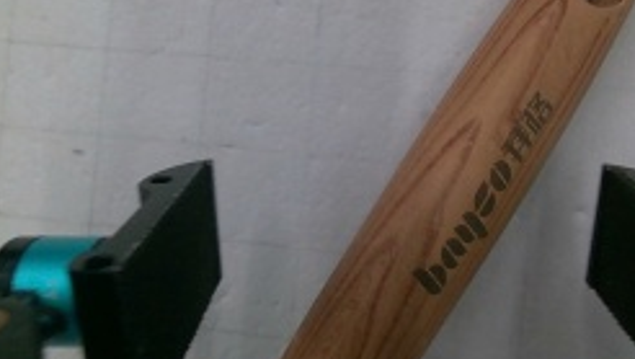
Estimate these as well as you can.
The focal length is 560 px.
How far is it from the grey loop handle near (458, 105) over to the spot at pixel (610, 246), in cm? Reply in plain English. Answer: The camera can't see the grey loop handle from here.
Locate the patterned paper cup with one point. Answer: There isn't a patterned paper cup in this view.
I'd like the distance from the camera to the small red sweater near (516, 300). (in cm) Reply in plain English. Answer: No small red sweater in view, so I can't say.
